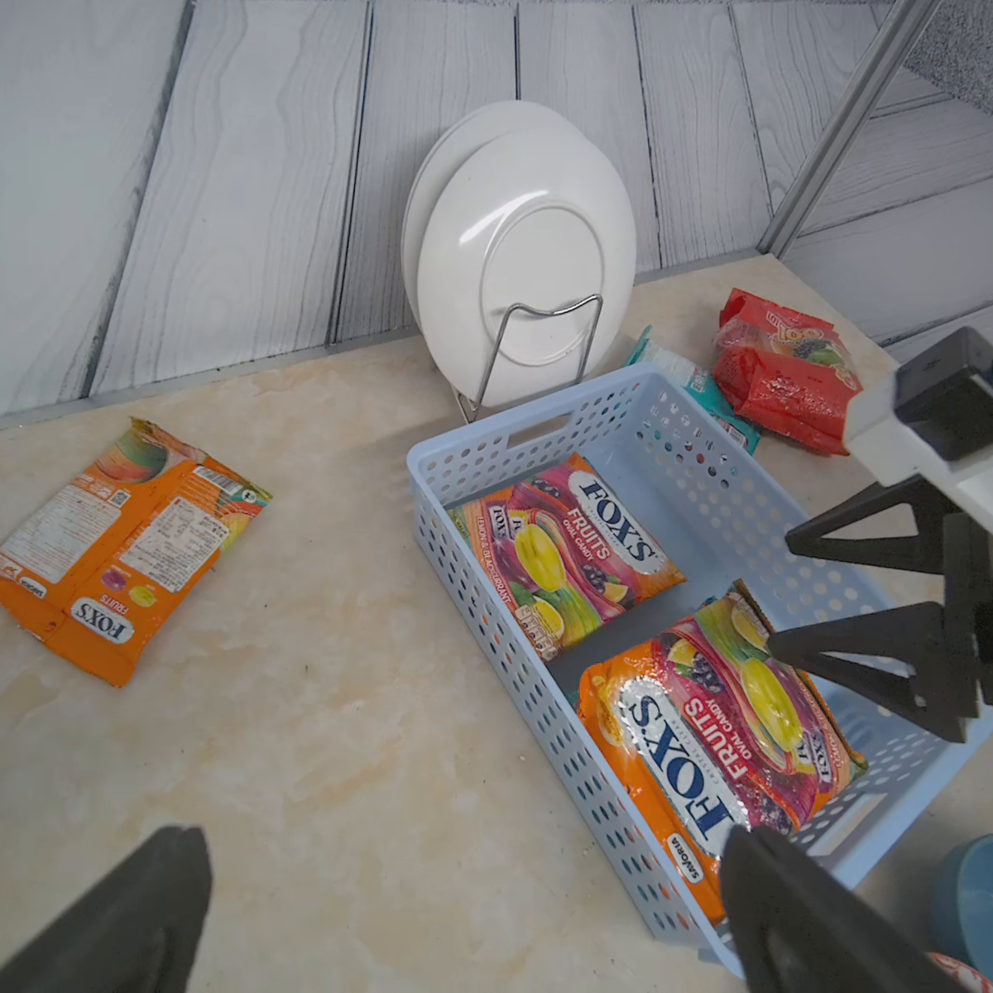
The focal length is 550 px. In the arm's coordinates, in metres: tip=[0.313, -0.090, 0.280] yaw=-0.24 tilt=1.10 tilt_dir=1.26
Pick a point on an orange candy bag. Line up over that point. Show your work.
Orange candy bag: pixel (101, 563)
Where the gripper would land: (382, 919)
Error right in the picture: about -0.205 m
Error up in the picture: about 0.185 m
Picture right, in the arm's axes = (cos(yaw), sin(yaw)) = (cos(-0.24), sin(-0.24)) = (0.971, -0.238)
Picture up, in the arm's axes = (-sin(yaw), cos(yaw)) = (0.238, 0.971)
Move = error right * picture right + error up * picture up = -0.205 * (0.971, -0.238) + 0.185 * (0.238, 0.971) = (-0.155, 0.228) m
Goal = tip + move = (0.313, -0.090) + (-0.155, 0.228) = (0.158, 0.138) m
Distance to move = sqrt((-0.155)^2 + 0.228^2) = 0.276 m
Lined up already (within 0.02 m)? 0.276 >= 0.02, so no
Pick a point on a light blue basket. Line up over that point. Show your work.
Light blue basket: pixel (702, 494)
Where the gripper would land: (382, 919)
Error right in the picture: about 0.251 m
Error up in the picture: about 0.283 m
Picture right, in the arm's axes = (cos(yaw), sin(yaw)) = (cos(-0.24), sin(-0.24)) = (0.971, -0.238)
Picture up, in the arm's axes = (-sin(yaw), cos(yaw)) = (0.238, 0.971)
Move = error right * picture right + error up * picture up = 0.251 * (0.971, -0.238) + 0.283 * (0.238, 0.971) = (0.311, 0.215) m
Goal = tip + move = (0.313, -0.090) + (0.311, 0.215) = (0.624, 0.125) m
Distance to move = sqrt(0.311^2 + 0.215^2) = 0.378 m
Lined up already (within 0.02 m)? 0.378 >= 0.02, so no
